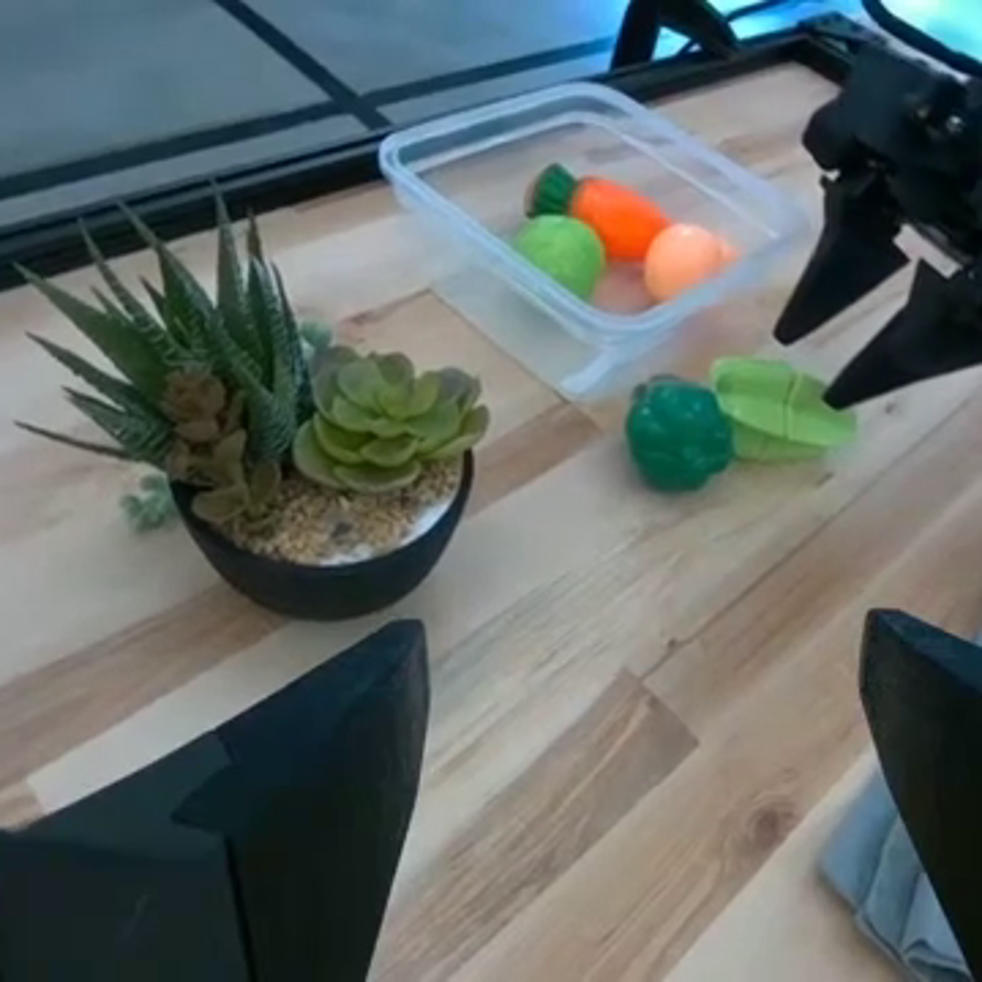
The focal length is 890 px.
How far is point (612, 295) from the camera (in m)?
0.487
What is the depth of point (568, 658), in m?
0.341
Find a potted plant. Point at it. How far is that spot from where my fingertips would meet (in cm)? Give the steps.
Where the fingertips would meet: at (641, 654), depth ~ 11.0 cm
Potted plant: at (306, 437), depth ~ 28.7 cm
Ahead = object depth - fingertip depth = 28.7 - 11.0 = 17.7 cm
Right of the fingertips ~ -9.2 cm
Down from the fingertips ~ -3.9 cm
Straight-line distance = sqrt(ahead**2 + right**2 + down**2) = sqrt(17.7**2 + (-9.2)**2 + (-3.9)**2) = 20.3 cm
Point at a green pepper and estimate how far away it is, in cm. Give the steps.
Location: (675, 426)
Opposite edges: (679, 380), (679, 489)
Span in the image = 489 - 380 = 109 px
Real span ~ 4.8 cm
Depth = focal length * real span / span in the image = 890 * 4.8 / 109 = 39.2 cm
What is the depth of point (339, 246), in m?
0.475
